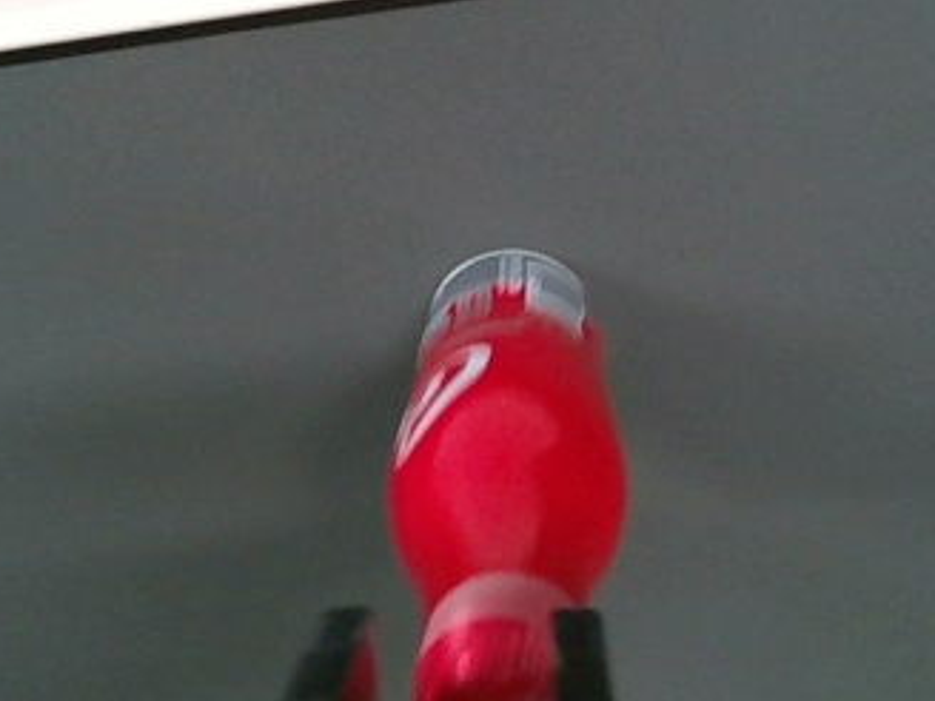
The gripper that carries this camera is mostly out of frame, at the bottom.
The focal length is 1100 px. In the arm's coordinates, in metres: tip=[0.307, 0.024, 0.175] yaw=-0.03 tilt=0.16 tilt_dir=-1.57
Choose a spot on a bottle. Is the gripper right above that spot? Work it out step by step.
Bottle: pixel (505, 480)
Spot straight below the gripper: (453, 597)
Offset right in the picture ≈ 0.008 m
Offset up in the picture ≈ 0.000 m
Picture right, in the arm's axes = (cos(yaw), sin(yaw)) = (cos(-0.03), sin(-0.03)) = (1.000, -0.030)
Picture up, in the arm's axes = (-sin(yaw), cos(yaw)) = (0.030, 1.000)
Move = offset right × picture right + offset up × picture up = 0.008 × (1.000, -0.030) + 0.000 × (0.030, 1.000) = (0.008, 0.000) m
New position = tip + move = (0.307, 0.024) + (0.008, 0.000) = (0.315, 0.024) m
Distance to move = √(0.008² + 0.000²) = 0.008 m
Lined up (within 0.02 m)? 0.008 < 0.02, so yes
